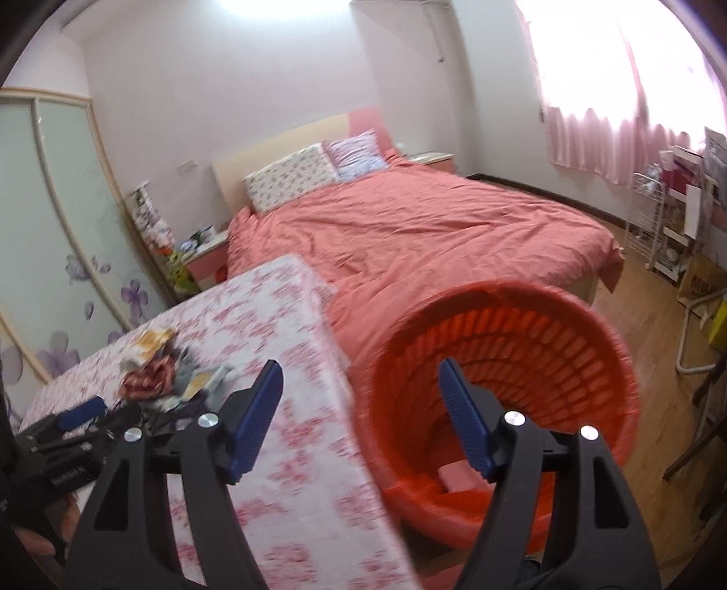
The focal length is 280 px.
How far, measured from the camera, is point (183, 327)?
0.42m

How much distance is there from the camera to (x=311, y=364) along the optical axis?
28.0cm

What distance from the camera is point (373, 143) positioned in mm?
2092

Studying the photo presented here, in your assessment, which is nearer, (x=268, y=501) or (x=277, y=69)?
(x=268, y=501)

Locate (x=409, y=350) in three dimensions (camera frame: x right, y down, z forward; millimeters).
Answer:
(55, 61, 311)

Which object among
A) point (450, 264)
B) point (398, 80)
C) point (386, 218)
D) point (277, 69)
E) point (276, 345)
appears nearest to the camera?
point (276, 345)

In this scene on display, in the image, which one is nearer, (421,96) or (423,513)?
(423,513)

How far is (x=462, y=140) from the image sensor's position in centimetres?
253.3

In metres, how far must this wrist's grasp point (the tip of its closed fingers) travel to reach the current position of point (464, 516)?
0.14

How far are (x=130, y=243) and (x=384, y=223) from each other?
2.06 meters

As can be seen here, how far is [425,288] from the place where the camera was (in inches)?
28.34

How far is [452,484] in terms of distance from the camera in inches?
12.90

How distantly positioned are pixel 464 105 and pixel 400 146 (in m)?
0.99

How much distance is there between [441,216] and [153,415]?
1149 mm

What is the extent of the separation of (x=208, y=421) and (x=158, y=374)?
277 mm

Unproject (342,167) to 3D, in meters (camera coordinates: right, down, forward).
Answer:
(-0.145, -1.010, 2.018)

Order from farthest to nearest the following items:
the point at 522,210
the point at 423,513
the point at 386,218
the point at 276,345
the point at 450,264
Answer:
1. the point at 386,218
2. the point at 522,210
3. the point at 450,264
4. the point at 276,345
5. the point at 423,513

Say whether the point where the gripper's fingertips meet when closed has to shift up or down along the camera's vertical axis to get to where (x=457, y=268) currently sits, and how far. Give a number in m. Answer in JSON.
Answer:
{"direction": "up", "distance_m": 0.116}

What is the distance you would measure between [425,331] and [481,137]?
3.00 meters

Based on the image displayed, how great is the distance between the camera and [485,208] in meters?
1.06

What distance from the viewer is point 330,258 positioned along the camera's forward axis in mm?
1064

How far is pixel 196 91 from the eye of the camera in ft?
4.92

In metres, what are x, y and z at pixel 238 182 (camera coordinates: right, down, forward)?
(-0.967, -0.903, 1.925)

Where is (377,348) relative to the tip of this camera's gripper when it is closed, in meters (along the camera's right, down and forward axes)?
(0.016, 0.017, 0.152)

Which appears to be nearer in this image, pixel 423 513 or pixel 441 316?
pixel 423 513

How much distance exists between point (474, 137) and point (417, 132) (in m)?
0.75

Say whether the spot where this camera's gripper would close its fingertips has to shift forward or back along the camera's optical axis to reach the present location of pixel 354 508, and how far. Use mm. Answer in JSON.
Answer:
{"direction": "forward", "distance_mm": 24}
